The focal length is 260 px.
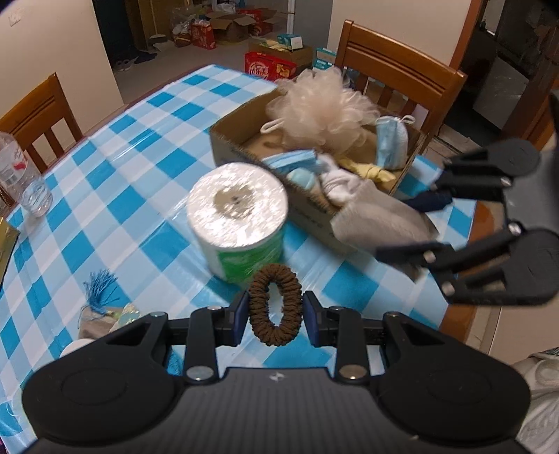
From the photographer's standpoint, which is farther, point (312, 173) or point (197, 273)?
point (312, 173)

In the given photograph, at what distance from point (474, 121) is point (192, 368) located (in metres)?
2.944

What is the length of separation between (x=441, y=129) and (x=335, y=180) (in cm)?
205.5

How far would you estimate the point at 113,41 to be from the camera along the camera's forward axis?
2260 mm

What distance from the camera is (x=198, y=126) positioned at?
457 mm

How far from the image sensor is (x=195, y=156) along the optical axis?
16.36 inches

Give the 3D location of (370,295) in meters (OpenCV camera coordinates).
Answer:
(0.118, 0.076, 0.306)

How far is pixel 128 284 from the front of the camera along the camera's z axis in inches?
11.86

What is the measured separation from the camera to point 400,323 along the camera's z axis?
3.29 inches

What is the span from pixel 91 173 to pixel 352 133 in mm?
468

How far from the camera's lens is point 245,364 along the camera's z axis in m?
0.263

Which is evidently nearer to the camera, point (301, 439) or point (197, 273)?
point (301, 439)

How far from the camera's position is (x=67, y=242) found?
0.325 meters

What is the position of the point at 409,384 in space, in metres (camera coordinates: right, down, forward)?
(0.033, 0.037, 0.050)

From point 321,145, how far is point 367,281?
20.2cm

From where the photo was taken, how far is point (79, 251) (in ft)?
1.047

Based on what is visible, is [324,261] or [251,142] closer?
[324,261]

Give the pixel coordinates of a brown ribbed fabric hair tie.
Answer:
(275, 303)
